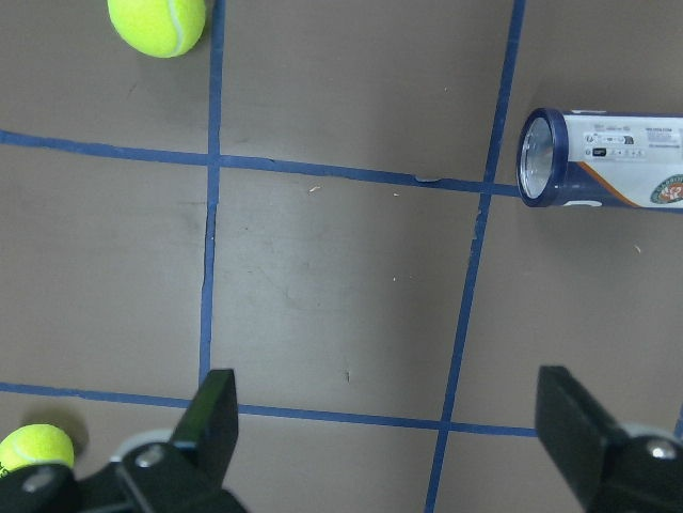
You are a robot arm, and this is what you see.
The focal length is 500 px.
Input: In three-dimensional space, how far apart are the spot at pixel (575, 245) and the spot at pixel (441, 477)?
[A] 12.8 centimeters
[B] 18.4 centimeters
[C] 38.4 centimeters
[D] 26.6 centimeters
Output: [D] 26.6 centimeters
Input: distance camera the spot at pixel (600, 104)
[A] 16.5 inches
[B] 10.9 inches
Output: [A] 16.5 inches
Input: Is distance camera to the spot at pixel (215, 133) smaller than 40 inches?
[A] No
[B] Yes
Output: [B] Yes
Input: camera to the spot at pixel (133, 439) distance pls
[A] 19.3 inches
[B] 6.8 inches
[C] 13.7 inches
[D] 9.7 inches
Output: [A] 19.3 inches
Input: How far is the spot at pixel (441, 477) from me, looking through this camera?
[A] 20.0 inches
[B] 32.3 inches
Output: [A] 20.0 inches
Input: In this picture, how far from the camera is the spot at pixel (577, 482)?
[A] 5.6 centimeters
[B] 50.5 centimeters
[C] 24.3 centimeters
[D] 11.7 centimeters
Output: [D] 11.7 centimeters
